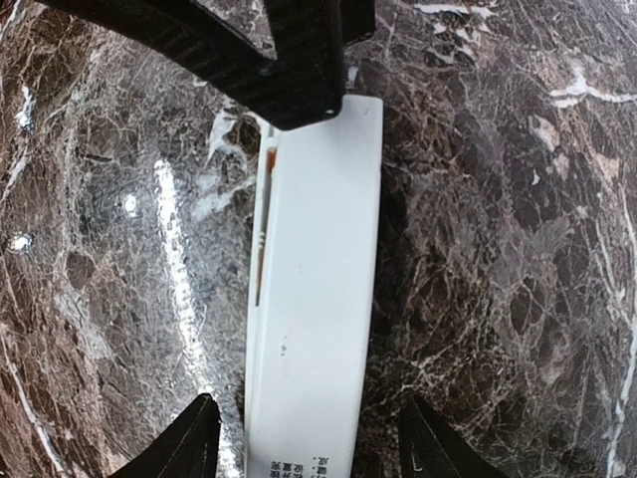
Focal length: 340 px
<question>Within 1.8cm, is the end effector aimed at the slim white bar-shaped remote control at (314, 300)?</question>
<answer>no</answer>
<question>How much reach is still needed along the approach axis to get level with the slim white bar-shaped remote control at (314, 300)? Use a full sentence.</question>
<answer>The along-axis distance from the fingertips to the slim white bar-shaped remote control at (314, 300) works out to 0.8cm.</answer>
